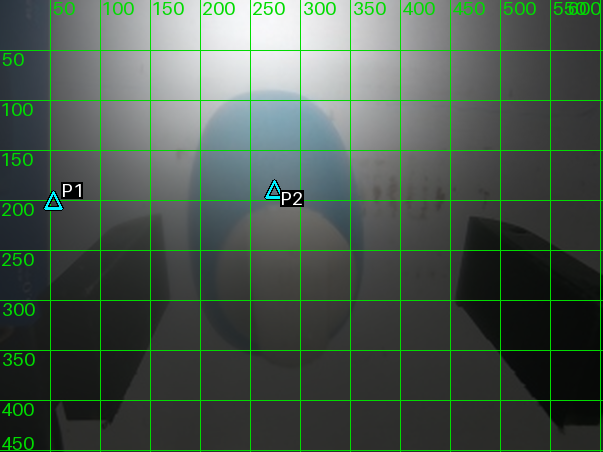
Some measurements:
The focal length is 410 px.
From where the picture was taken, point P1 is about 258 millimeters away.
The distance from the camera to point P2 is 103 millimeters.
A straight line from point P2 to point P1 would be 220 millimeters long.
